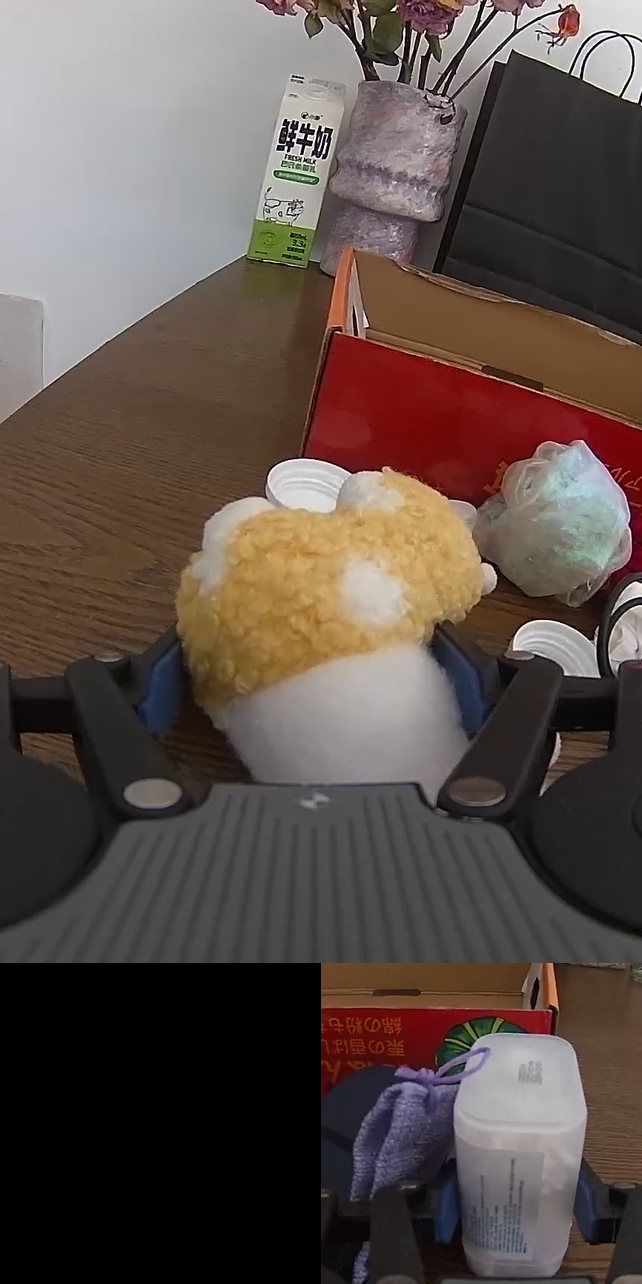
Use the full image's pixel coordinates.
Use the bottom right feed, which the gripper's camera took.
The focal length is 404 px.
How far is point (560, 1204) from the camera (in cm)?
10.9
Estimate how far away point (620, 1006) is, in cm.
44.2
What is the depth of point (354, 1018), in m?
0.22
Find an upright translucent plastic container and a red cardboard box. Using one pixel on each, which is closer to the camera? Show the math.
Upright translucent plastic container: at (519, 1152), depth ≈ 10.0 cm
Red cardboard box: at (354, 1033), depth ≈ 22.7 cm
Comparison: 10.0 < 22.7
Answer: upright translucent plastic container
